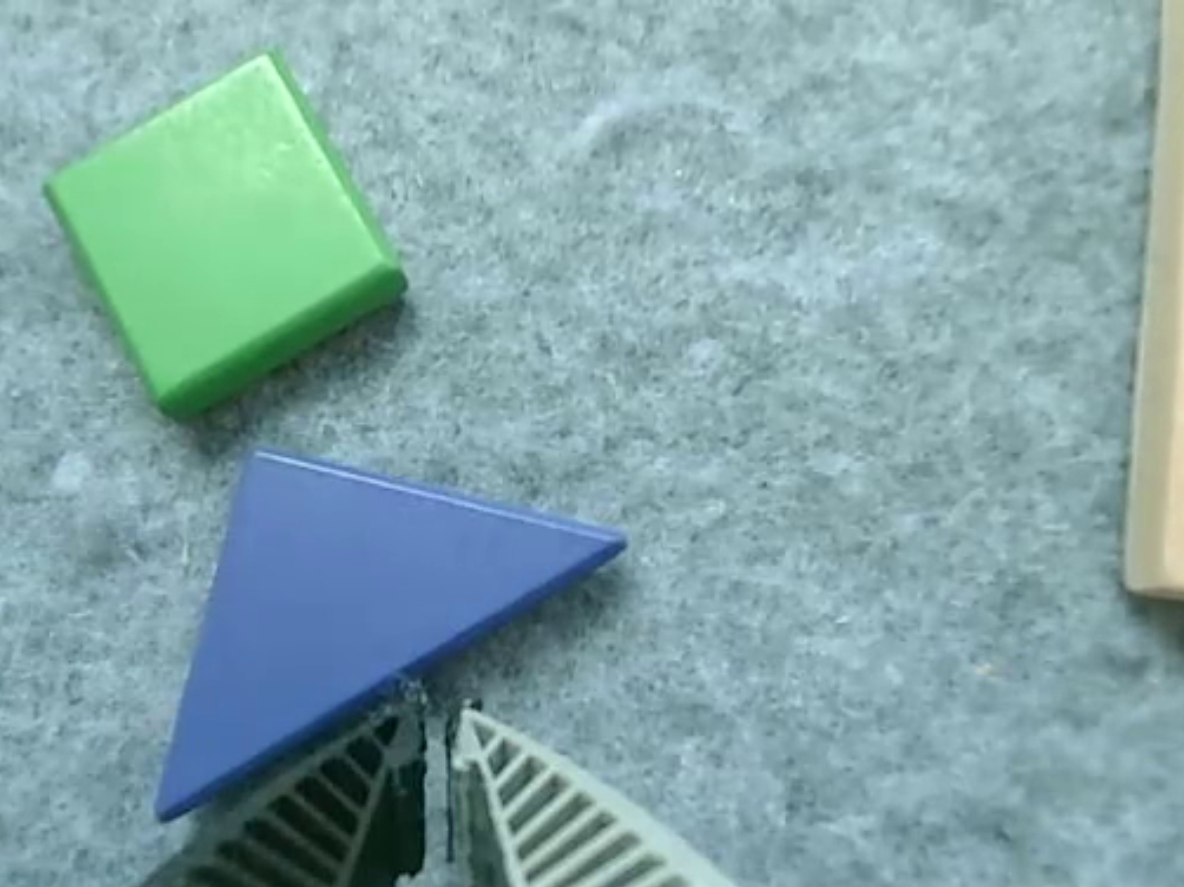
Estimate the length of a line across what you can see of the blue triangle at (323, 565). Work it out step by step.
Real size ≈ 3.3 cm
Edges: (255, 451), (395, 684)
Size in pixels = √((395 − 255)² + (684 − 451)²) = 272 px
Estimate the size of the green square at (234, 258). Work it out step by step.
Real size ≈ 3.5 cm
Edges: (154, 119), (291, 355)
Size in pixels = √((291 − 154)² + (355 − 119)²) = 273 px
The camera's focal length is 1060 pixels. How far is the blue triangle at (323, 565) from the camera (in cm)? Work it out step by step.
Distance from the camera = focal length × real size / size in pixels = 1060 × 3.3 / 272 = 12.9 cm
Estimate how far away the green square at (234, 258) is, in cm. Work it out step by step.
Distance from the camera = focal length × real size / size in pixels = 1060 × 3.5 / 273 = 13.6 cm
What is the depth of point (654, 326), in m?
0.14
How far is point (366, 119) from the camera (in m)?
0.14
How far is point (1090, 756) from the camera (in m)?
0.13
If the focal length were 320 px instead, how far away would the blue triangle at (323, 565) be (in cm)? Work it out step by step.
Distance from the camera = focal length × real size / size in pixels = 320 × 3.3 / 272 = 3.9 cm
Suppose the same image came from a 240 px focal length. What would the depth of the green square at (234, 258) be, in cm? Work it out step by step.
Distance from the camera = focal length × real size / size in pixels = 240 × 3.5 / 273 = 3.1 cm
